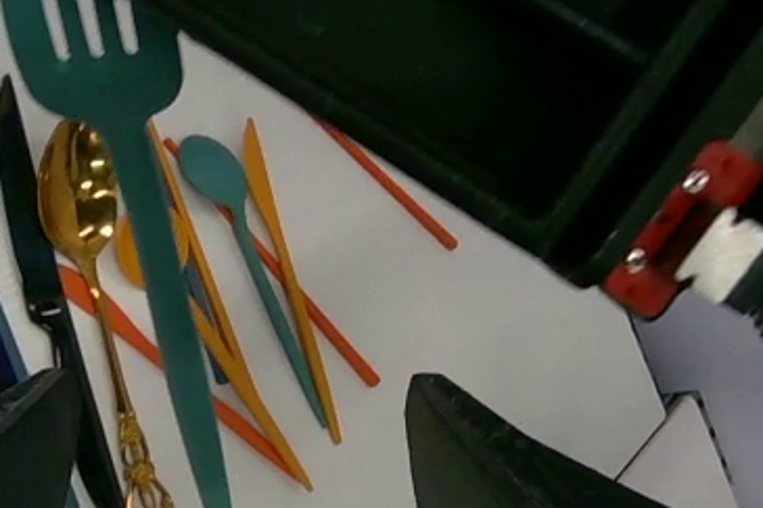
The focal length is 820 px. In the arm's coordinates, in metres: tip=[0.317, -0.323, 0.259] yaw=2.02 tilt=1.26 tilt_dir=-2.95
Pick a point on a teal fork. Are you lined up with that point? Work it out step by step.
Teal fork: at (120, 88)
Where the gripper would land if it went straight down: (241, 387)
Error right in the picture ≈ -0.041 m
Error up in the picture ≈ 0.034 m
Picture right, in the arm's axes = (cos(yaw), sin(yaw)) = (cos(2.02), sin(2.02)) = (-0.434, 0.901)
Picture up, in the arm's axes = (-sin(yaw), cos(yaw)) = (-0.901, -0.434)
Move = error right · picture right + error up · picture up = -0.041 · (-0.434, 0.901) + 0.034 · (-0.901, -0.434) = (-0.013, -0.052) m
Goal = tip + move = (0.317, -0.323) + (-0.013, -0.052) = (0.304, -0.375) m
Length of the move = √((-0.013)² + (-0.052)²) = 0.054 m
Lined up (within 0.02 m)? 0.054 ≥ 0.02, so no
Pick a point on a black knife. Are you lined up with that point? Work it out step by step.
Black knife: at (44, 302)
Where the gripper would land if it went straight down: (241, 387)
Error right in the picture ≈ 0.050 m (as if seen from straight overhead; perspective puts the point's pixel left of the landing spot)
Error up in the picture ≈ 0.076 m
Picture right, in the arm's axes = (cos(yaw), sin(yaw)) = (cos(2.02), sin(2.02)) = (-0.434, 0.901)
Picture up, in the arm's axes = (-sin(yaw), cos(yaw)) = (-0.901, -0.434)
Move = error right · picture right + error up · picture up = 0.050 · (-0.434, 0.901) + 0.076 · (-0.901, -0.434) = (-0.090, 0.012) m
Goal = tip + move = (0.317, -0.323) + (-0.090, 0.012) = (0.227, -0.311) m
Length of the move = √((-0.090)² + 0.012²) = 0.091 m
Lined up (within 0.02 m)? 0.091 ≥ 0.02, so no
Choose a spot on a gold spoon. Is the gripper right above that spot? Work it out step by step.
Gold spoon: at (78, 182)
Where the gripper would land if it went straight down: (241, 387)
Error right in the picture ≈ 0.051 m (as if seen from straight overhead; perspective puts the point's pixel left of the landing spot)
Error up in the picture ≈ 0.126 m
Picture right, in the arm's axes = (cos(yaw), sin(yaw)) = (cos(2.02), sin(2.02)) = (-0.434, 0.901)
Picture up, in the arm's axes = (-sin(yaw), cos(yaw)) = (-0.901, -0.434)
Move = error right · picture right + error up · picture up = 0.051 · (-0.434, 0.901) + 0.126 · (-0.901, -0.434) = (-0.136, -0.009) m
Goal = tip + move = (0.317, -0.323) + (-0.136, -0.009) = (0.181, -0.332) m
Length of the move = √((-0.136)² + (-0.009)²) = 0.136 m
Lined up (within 0.02 m)? 0.136 ≥ 0.02, so no
